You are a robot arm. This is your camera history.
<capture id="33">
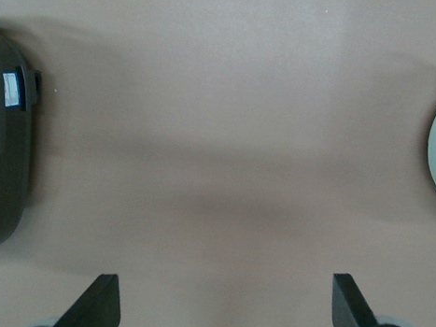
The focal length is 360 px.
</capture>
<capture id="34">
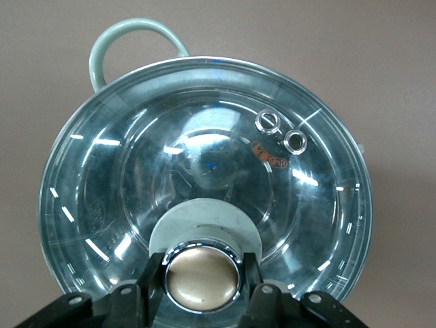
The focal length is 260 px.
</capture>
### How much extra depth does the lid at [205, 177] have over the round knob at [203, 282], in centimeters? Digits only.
6.6

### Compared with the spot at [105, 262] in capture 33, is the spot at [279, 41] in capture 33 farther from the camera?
No.

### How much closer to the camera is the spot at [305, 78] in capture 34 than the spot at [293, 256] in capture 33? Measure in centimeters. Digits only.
31.7

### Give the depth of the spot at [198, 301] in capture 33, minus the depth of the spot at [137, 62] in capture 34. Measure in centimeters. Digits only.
35.9

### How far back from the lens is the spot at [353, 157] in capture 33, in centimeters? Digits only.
56.7

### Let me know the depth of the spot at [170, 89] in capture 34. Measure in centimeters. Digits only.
18.5

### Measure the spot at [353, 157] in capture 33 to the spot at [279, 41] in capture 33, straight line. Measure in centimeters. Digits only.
21.8

